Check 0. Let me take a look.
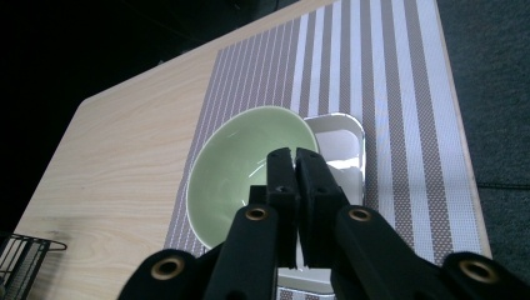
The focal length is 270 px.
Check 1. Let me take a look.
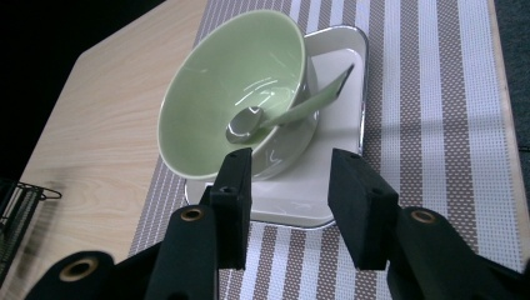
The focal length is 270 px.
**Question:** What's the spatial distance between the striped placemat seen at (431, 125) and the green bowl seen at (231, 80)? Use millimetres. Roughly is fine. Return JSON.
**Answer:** {"value_mm": 147}

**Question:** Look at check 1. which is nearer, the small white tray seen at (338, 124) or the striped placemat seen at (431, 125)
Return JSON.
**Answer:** {"value": "striped placemat"}

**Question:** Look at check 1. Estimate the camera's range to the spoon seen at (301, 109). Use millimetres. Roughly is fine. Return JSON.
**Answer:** {"value_mm": 139}

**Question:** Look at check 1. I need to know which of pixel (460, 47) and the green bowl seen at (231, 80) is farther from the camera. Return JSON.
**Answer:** {"value": "green bowl seen at (231, 80)"}

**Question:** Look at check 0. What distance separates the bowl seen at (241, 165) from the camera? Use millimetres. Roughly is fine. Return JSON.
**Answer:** {"value_mm": 261}

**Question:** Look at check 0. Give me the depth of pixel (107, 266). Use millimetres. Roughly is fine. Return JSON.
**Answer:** {"value_mm": 362}

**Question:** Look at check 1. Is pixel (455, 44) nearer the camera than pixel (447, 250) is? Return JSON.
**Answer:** {"value": false}

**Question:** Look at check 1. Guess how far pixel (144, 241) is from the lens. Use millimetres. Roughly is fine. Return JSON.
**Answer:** {"value_mm": 273}

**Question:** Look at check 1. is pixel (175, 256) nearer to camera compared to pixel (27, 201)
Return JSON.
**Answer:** {"value": true}

